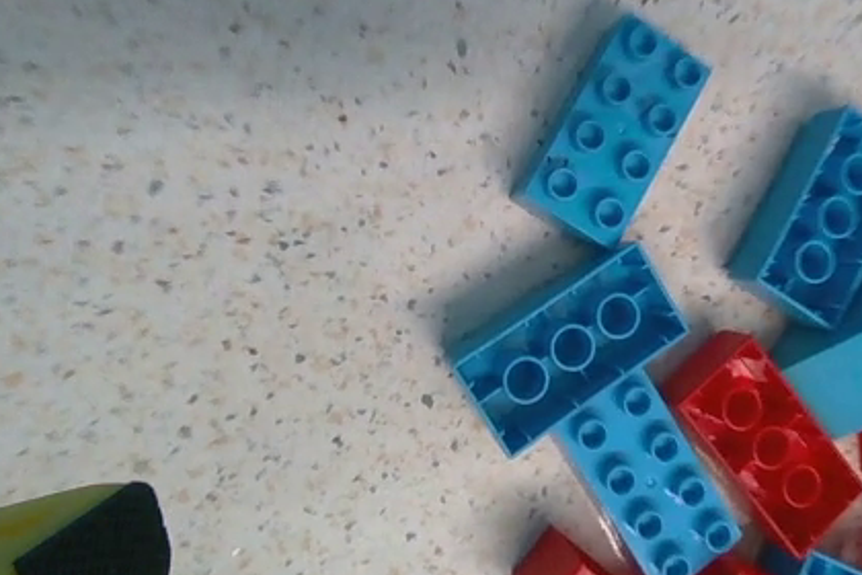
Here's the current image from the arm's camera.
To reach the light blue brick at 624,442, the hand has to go right.
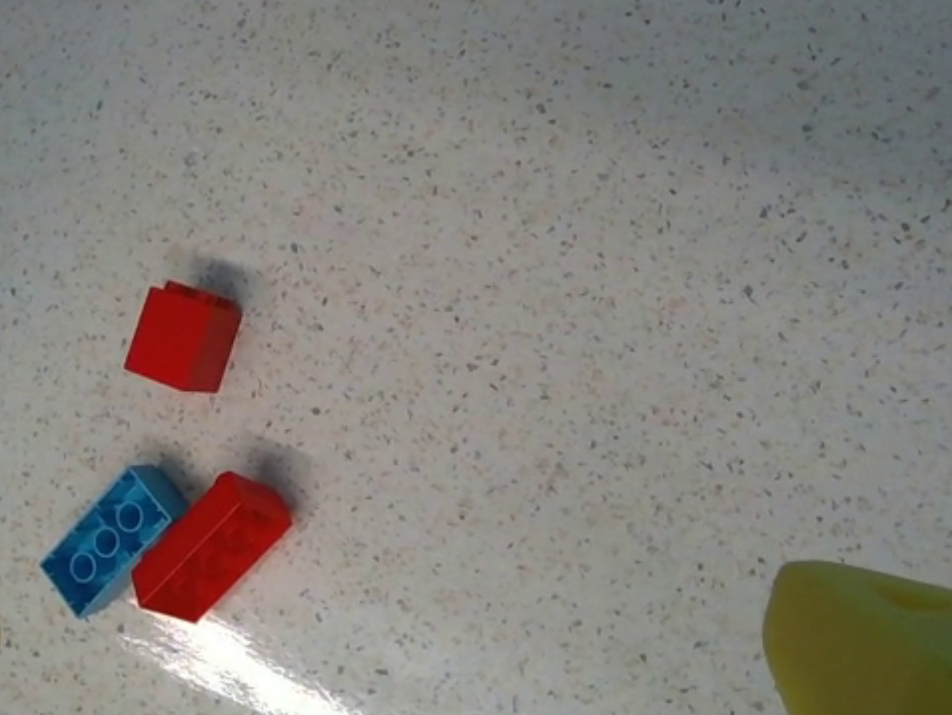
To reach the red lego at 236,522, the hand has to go left.
